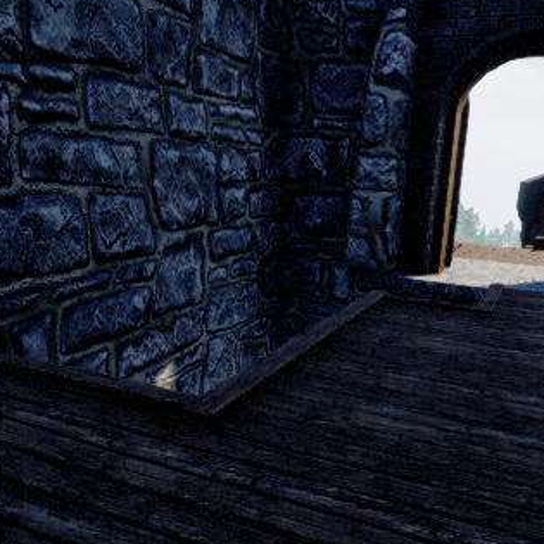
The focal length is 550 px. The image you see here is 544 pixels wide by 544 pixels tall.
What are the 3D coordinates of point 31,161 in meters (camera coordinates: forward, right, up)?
(4.13, -1.65, 0.73)

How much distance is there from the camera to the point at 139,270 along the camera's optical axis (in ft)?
17.1

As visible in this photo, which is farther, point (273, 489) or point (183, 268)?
point (183, 268)

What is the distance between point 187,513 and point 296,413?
99 centimetres

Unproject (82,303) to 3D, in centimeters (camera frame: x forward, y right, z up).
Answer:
(463, -152, -28)

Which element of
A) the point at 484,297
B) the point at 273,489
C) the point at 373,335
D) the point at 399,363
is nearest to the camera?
the point at 273,489

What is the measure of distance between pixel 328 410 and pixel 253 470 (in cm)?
74

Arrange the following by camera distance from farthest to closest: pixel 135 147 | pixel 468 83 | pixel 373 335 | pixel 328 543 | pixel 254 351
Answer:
pixel 254 351
pixel 468 83
pixel 135 147
pixel 373 335
pixel 328 543

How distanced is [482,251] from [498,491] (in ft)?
25.7

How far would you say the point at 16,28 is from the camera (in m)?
3.96

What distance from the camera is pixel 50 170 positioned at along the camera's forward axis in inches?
168

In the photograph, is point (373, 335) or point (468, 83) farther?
point (468, 83)

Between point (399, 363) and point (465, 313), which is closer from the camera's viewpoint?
point (399, 363)

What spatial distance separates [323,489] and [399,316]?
2946mm

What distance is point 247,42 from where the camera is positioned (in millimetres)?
6517

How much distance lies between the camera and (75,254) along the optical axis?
453cm

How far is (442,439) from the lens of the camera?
261 centimetres

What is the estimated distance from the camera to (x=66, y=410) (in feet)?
9.52

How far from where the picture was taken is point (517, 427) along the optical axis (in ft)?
9.07

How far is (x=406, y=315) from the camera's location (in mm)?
4978

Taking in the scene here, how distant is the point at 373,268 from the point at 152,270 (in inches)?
114

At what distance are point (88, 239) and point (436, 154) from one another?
4.24 metres

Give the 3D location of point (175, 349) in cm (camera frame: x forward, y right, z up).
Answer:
(582, -99, -84)
